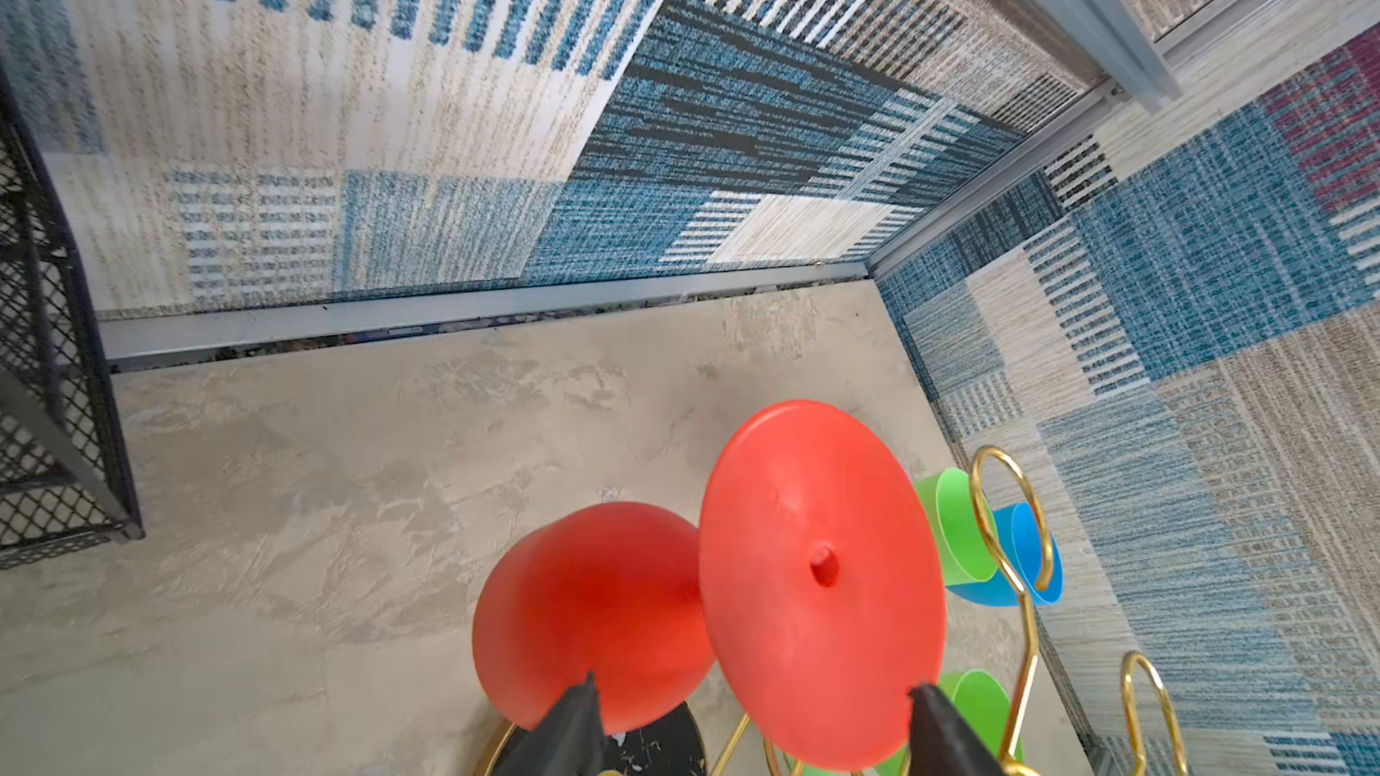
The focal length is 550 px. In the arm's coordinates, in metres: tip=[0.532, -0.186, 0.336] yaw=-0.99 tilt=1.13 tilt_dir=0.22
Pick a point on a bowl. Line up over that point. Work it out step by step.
Bowl: at (594, 607)
Spot straight below the gripper: (417, 748)
Offset right in the image ≈ 0.003 m
Offset up in the image ≈ 0.032 m
Image right, in the arm's axes = (cos(yaw), sin(yaw)) = (cos(-0.99), sin(-0.99)) = (0.549, -0.836)
Image up, in the arm's axes = (-sin(yaw), cos(yaw)) = (0.836, 0.549)
Move = offset right × image right + offset up × image up = 0.003 × (0.549, -0.836) + 0.032 × (0.836, 0.549) = (0.028, 0.015) m
Goal = tip + move = (0.532, -0.186) + (0.028, 0.015) = (0.560, -0.171) m
Distance to move = √(0.028² + 0.015²) = 0.032 m
Lined up to begin with (within 0.02 m)? 0.032 ≥ 0.02, so no
